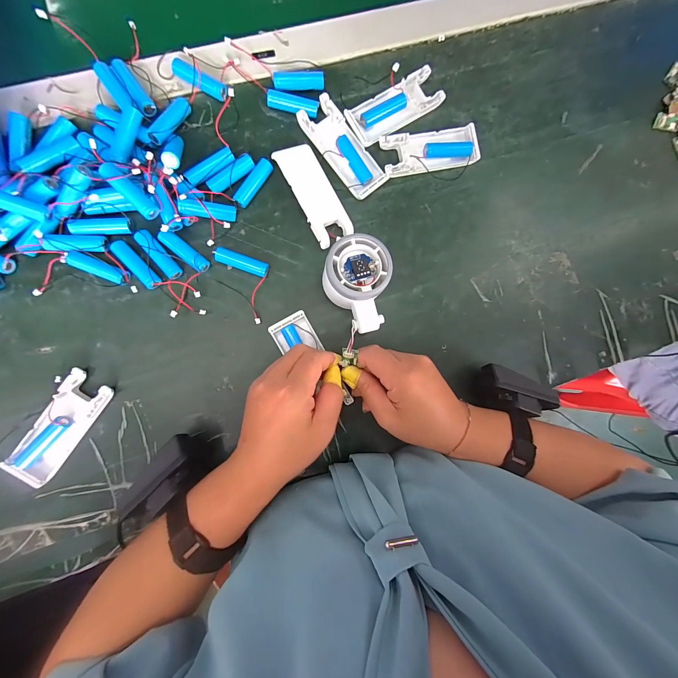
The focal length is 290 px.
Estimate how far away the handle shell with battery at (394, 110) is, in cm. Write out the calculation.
Opposite edges: (358, 138), (442, 90)
True size ≈ 10.1 cm
Apparent size = √((442 − 358)² + (138 − 90)²) = 97 px
Depth = focal length × true size / apparent size = 290 × 10.1 / 97 = 30.2 cm
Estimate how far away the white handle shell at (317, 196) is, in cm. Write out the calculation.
Opposite edges: (277, 151), (329, 246)
True size ≈ 11.1 cm
Apparent size = √((329 − 277)² + (246 − 151)²) = 108 px
Depth = focal length × true size / apparent size = 290 × 11.1 / 108 = 29.8 cm
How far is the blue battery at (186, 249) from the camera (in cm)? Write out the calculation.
Opposite edges: (159, 231), (207, 269)
True size ≈ 5.9 cm
Apparent size = √((207 − 159)² + (269 − 231)²) = 61 px
Depth = focal length × true size / apparent size = 290 × 5.9 / 61 = 28.0 cm
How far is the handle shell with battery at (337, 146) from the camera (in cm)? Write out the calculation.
Opposite edges: (300, 110), (365, 198)
True size ≈ 11.1 cm
Apparent size = √((365 − 300)² + (198 − 110)²) = 109 px
Depth = focal length × true size / apparent size = 290 × 11.1 / 109 = 29.5 cm
